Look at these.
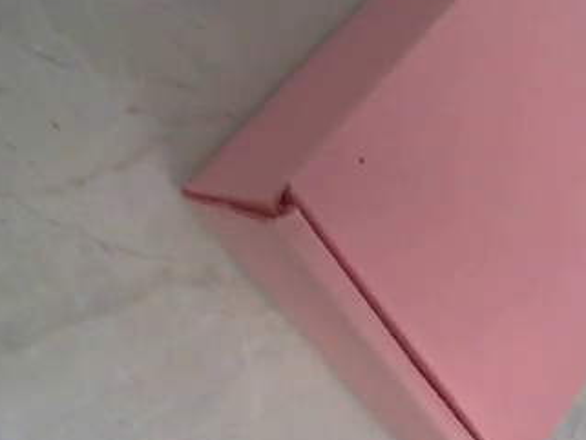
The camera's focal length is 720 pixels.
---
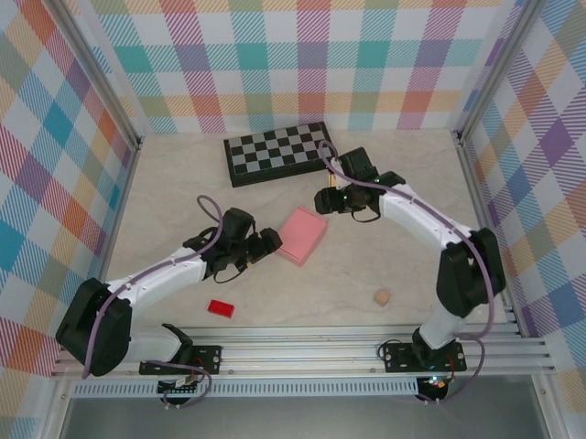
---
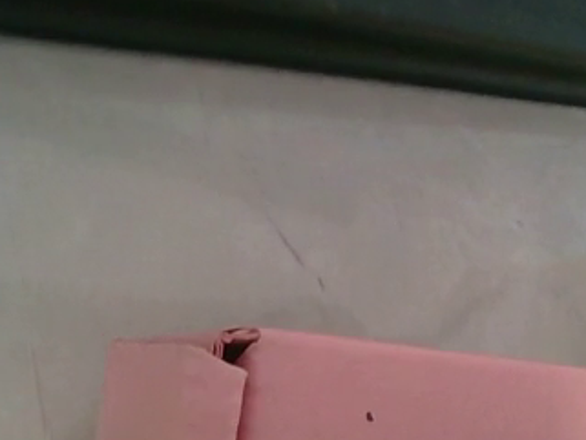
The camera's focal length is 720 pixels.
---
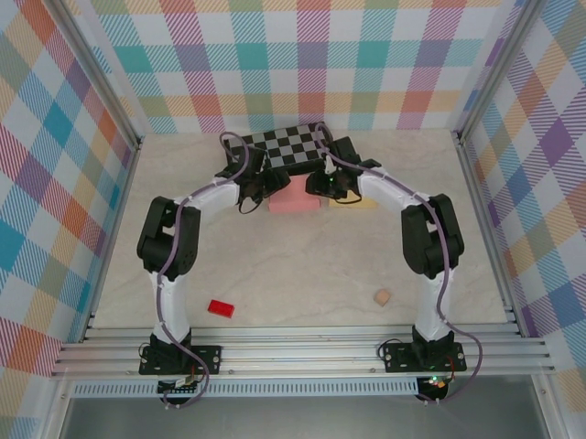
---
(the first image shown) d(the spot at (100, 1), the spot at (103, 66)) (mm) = 13
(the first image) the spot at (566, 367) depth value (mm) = 174
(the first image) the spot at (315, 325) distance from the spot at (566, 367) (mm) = 65
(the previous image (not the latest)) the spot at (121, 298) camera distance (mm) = 142
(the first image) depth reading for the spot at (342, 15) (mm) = 178
